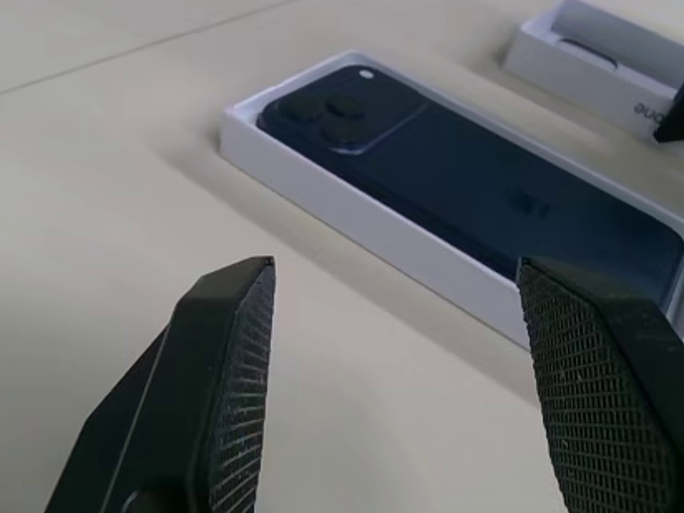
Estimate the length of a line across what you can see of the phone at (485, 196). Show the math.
Real size ~ 15.8 cm
Endpoints: (291, 93), (672, 296)
Size in the image = sqrt((672 - 291)**2 + (296 - 93)**2) = 432 px
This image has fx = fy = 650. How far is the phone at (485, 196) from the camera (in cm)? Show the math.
Distance from the camera = focal length * real size / size in the image = 650 * 15.8 / 432 = 23.8 cm
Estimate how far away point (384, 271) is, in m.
0.231
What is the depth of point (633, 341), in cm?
7.0
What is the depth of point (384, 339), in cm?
20.6
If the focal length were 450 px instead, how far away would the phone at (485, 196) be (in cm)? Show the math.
Distance from the camera = focal length * real size / size in the image = 450 * 15.8 / 432 = 16.5 cm
